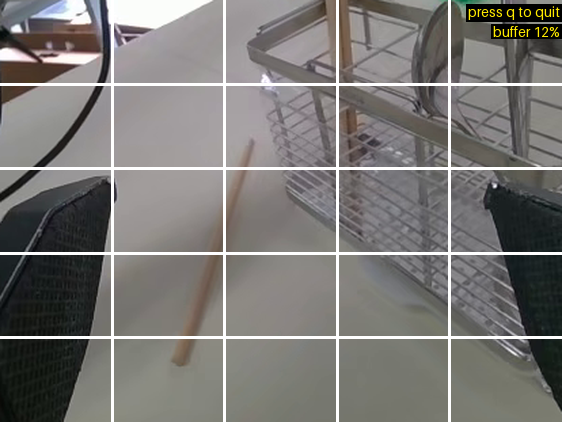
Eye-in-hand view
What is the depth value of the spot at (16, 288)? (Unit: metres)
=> I'd say 0.061 metres.
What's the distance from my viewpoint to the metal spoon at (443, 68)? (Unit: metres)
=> Its depth is about 0.243 metres.
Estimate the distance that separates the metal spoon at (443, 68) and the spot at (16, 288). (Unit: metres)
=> It's about 0.221 metres.
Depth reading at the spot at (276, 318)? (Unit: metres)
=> 0.346 metres, roughly.
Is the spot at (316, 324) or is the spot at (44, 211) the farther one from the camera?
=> The spot at (316, 324) is deeper.
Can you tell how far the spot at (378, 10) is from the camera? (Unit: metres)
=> It's 0.330 metres away.
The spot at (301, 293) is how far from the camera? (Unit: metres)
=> It's about 0.357 metres away.
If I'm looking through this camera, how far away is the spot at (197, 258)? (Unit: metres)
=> Its depth is about 0.397 metres.
